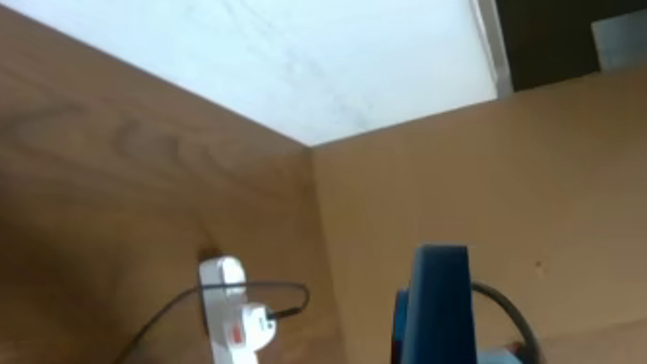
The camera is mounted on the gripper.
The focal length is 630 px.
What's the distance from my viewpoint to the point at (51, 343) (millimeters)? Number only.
514
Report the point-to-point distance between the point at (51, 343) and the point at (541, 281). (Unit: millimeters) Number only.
734
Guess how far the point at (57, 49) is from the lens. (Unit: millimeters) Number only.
606
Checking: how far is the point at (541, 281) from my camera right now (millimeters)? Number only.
988
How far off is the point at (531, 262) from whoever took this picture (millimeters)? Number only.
998
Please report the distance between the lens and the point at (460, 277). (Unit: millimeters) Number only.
83
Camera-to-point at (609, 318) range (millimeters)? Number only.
941
